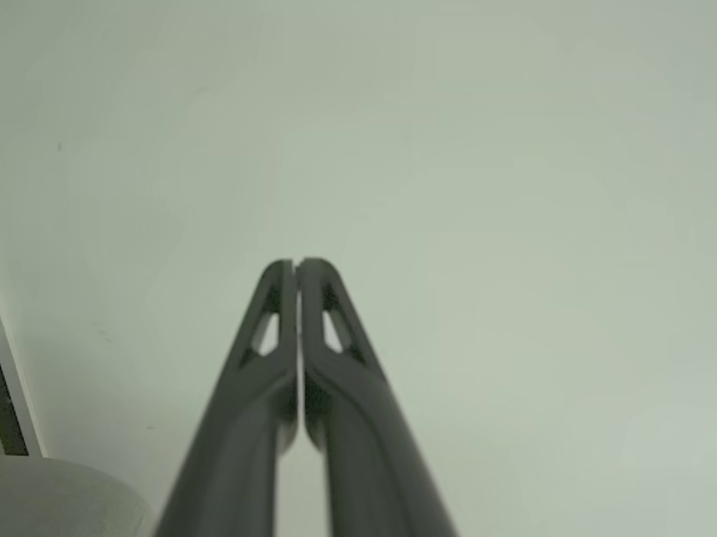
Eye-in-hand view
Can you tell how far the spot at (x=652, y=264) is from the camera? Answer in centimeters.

It's roughly 80.0 centimeters from the lens.

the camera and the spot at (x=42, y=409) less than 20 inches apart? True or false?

False.

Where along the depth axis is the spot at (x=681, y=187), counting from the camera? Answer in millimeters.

The depth is 741 millimeters.

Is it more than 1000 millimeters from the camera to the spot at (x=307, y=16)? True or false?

False.

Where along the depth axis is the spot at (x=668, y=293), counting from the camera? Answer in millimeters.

The camera is 826 millimeters from the spot at (x=668, y=293).

